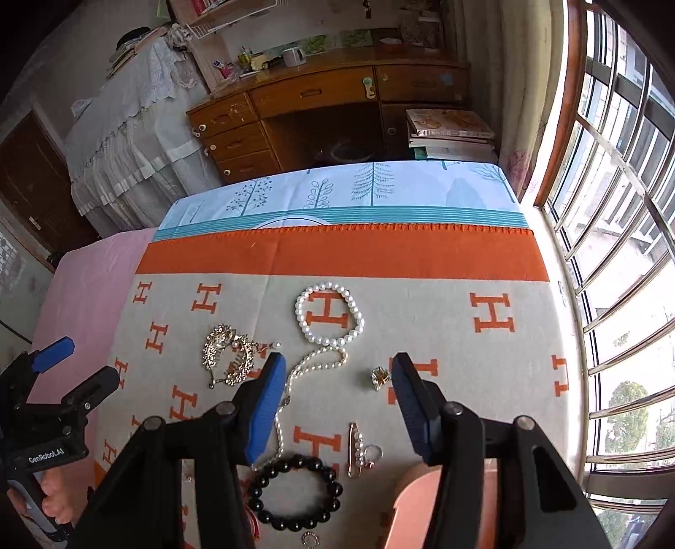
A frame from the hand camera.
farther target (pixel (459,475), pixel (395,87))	Pixel (395,87).
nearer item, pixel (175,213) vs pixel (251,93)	Pixel (175,213).
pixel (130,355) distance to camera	30 cm.
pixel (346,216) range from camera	34 cm.
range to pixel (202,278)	34 cm.
